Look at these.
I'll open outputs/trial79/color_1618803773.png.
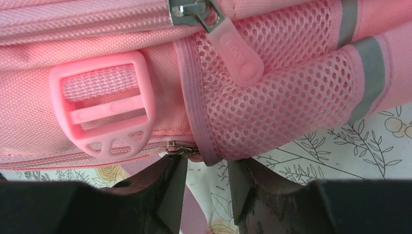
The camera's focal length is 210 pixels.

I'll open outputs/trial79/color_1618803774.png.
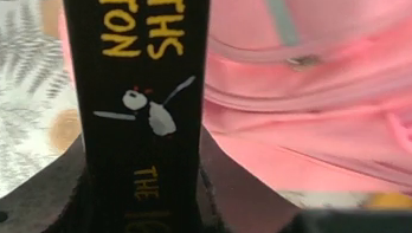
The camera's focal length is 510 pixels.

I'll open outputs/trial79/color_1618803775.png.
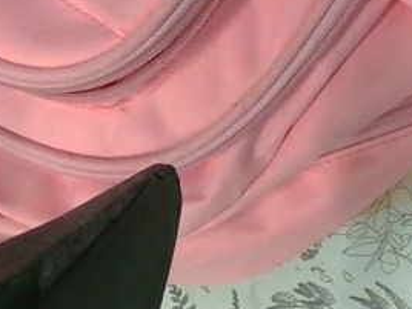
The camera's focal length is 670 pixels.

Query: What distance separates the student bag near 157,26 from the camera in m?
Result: 0.21
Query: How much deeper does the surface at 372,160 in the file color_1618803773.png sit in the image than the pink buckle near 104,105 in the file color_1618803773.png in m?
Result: 0.06
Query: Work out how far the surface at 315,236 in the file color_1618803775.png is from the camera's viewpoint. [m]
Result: 0.28
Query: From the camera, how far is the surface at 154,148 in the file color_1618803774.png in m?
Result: 0.08
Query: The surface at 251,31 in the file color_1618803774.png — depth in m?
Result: 0.29
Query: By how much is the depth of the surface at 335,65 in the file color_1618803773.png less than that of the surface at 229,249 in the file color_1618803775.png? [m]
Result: 0.19
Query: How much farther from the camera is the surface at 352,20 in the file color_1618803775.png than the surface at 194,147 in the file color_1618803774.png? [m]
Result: 0.13
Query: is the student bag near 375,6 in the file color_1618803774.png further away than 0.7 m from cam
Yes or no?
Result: No.
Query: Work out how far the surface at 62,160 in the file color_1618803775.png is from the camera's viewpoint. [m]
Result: 0.25
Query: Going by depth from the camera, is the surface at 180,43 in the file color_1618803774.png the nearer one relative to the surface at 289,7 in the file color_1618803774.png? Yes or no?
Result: Yes.
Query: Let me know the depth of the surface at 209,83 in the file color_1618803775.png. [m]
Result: 0.22
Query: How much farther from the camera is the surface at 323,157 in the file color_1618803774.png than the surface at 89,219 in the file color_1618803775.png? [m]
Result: 0.20
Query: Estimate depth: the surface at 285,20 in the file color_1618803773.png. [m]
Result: 0.08
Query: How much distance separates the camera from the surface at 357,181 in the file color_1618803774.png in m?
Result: 0.32
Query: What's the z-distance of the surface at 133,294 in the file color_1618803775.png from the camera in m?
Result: 0.13
